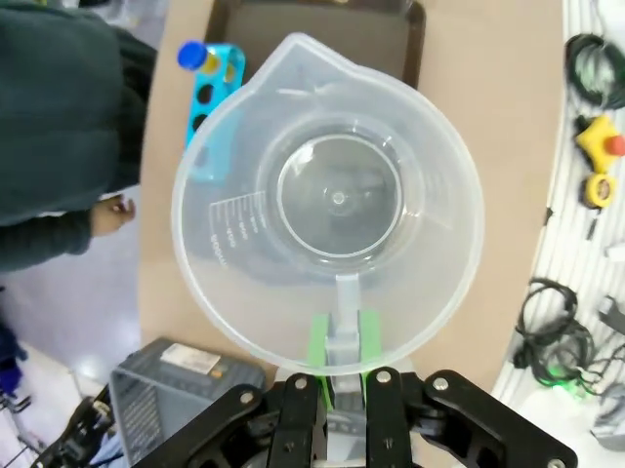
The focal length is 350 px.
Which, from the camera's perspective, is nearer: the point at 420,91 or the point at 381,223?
the point at 381,223

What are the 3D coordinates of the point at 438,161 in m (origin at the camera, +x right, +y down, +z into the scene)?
(0.040, -0.025, 0.108)

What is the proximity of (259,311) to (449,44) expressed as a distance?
0.443 meters

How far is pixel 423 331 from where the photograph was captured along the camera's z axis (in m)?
0.105

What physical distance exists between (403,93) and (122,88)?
0.593 meters

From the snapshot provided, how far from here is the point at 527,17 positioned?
369mm

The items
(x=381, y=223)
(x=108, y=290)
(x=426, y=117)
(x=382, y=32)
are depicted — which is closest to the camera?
(x=426, y=117)

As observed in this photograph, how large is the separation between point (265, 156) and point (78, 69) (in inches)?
18.03

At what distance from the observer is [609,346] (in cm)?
55.2

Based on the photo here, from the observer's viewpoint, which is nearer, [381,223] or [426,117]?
[426,117]

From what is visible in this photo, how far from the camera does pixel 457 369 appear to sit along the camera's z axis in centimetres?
49.3

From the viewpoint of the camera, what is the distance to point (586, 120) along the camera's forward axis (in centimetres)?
47.4

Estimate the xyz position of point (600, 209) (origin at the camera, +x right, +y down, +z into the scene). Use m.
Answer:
(0.527, -0.057, 0.505)

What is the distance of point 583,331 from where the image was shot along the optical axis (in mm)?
554

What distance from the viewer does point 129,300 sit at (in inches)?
64.15

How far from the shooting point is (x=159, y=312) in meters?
0.543

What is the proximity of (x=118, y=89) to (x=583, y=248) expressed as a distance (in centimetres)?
89.1

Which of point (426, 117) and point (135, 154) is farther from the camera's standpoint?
point (135, 154)

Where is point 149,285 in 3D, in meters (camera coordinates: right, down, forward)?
(-0.270, 0.074, 0.534)

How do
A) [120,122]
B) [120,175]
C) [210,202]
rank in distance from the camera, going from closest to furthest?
1. [210,202]
2. [120,122]
3. [120,175]

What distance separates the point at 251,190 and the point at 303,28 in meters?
0.375

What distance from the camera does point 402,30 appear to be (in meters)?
0.401

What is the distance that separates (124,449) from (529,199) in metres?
0.758
